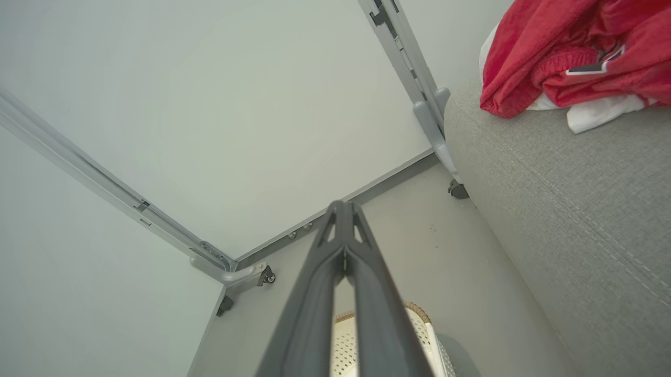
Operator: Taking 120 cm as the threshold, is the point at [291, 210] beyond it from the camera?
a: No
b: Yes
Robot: a
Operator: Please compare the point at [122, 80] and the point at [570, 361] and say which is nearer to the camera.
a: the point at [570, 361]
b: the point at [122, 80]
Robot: a
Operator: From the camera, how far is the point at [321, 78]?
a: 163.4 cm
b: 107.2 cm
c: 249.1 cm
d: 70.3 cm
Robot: d
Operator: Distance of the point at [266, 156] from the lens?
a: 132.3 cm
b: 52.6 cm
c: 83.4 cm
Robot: c
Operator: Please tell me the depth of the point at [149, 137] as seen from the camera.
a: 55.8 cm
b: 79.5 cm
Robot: b
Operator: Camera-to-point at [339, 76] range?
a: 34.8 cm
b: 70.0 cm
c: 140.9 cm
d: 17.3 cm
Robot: b
